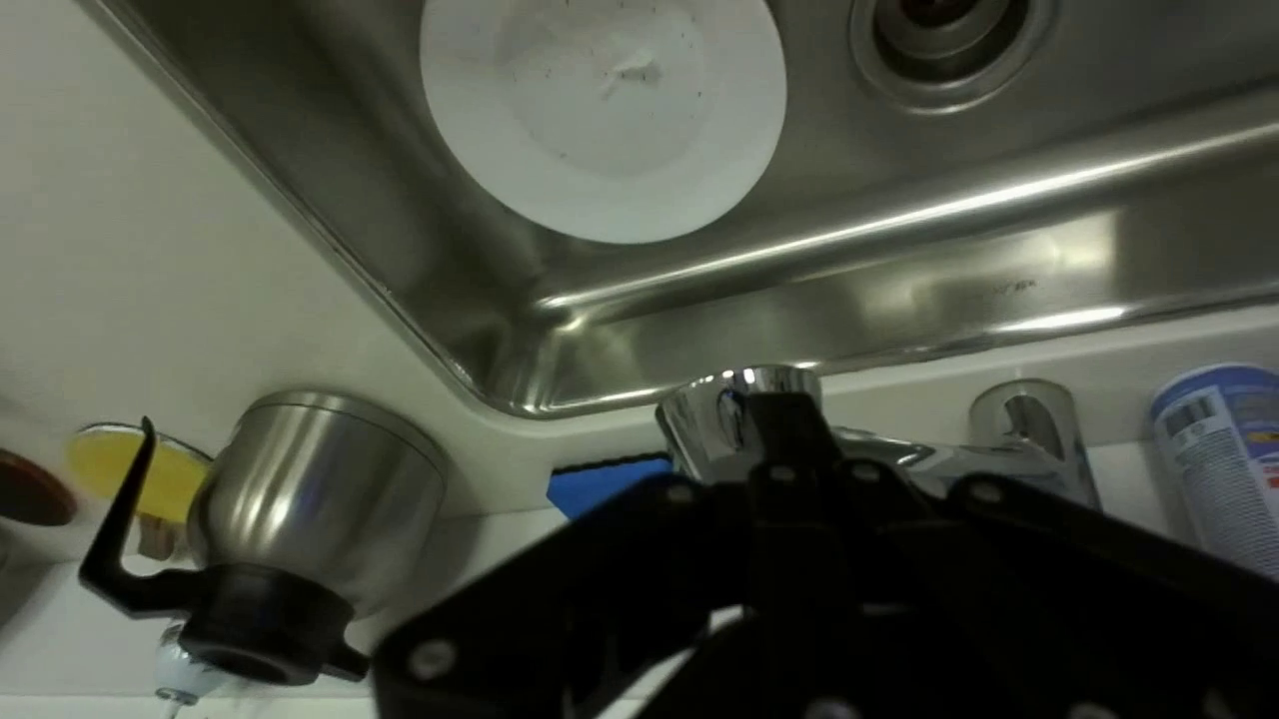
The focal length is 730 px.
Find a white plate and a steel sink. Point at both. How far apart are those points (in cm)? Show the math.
White plate: at (609, 100), depth ≈ 47.9 cm
Steel sink: at (345, 248), depth ≈ 45.5 cm
Difference across the image ≈ 19.1 cm
Depth difference = 47.9 − 45.5 = 2.4 cm
Distance = √(difference across the image² + depth difference²) = √(19.1² + 2.4²) = 19.3 cm
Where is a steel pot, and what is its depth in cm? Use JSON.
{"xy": [312, 490], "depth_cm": 51.0}
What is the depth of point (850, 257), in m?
0.520
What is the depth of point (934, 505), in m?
0.122
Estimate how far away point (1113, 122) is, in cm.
44.9
